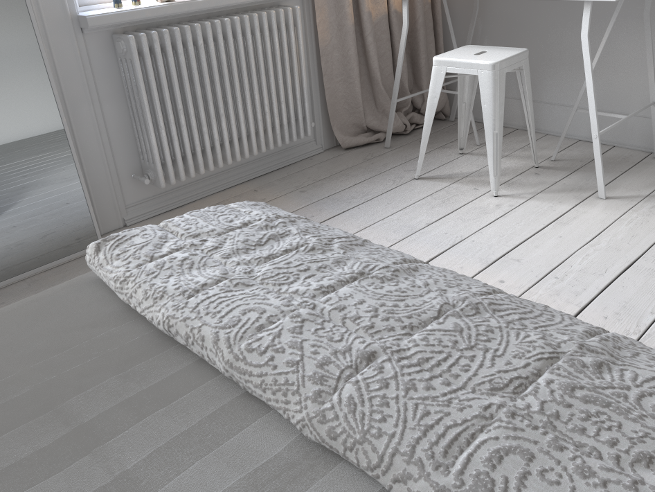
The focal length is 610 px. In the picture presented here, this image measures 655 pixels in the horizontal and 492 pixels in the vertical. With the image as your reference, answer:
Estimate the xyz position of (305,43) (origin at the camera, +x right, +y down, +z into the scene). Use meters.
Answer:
(-0.11, -0.98, 2.95)

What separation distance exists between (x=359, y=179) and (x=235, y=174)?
58 cm

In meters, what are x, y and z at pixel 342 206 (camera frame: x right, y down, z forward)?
(0.06, -0.16, 2.54)

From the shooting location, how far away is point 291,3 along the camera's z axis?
9.29 ft

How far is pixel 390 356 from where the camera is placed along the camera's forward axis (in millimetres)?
667

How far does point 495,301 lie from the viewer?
77cm

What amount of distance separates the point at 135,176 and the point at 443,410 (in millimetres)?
2172

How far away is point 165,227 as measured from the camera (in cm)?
106

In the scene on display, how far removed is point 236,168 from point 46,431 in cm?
226

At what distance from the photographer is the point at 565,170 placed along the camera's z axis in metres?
2.71

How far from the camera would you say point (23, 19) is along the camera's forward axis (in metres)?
2.02

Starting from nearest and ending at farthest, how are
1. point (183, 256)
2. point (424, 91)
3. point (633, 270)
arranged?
point (183, 256)
point (633, 270)
point (424, 91)

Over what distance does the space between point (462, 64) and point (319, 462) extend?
212cm

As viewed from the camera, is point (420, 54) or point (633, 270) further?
point (420, 54)

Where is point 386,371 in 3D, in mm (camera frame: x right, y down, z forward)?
(62, 131, 645)

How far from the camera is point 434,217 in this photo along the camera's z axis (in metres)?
2.39

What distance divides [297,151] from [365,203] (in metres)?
0.70

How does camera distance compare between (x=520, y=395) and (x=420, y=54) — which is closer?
(x=520, y=395)

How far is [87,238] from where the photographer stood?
234 cm

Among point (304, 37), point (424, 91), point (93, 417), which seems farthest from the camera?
point (424, 91)

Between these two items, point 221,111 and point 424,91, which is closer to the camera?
point 221,111

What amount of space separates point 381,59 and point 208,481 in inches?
111

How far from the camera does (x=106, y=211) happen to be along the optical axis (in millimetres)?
2470
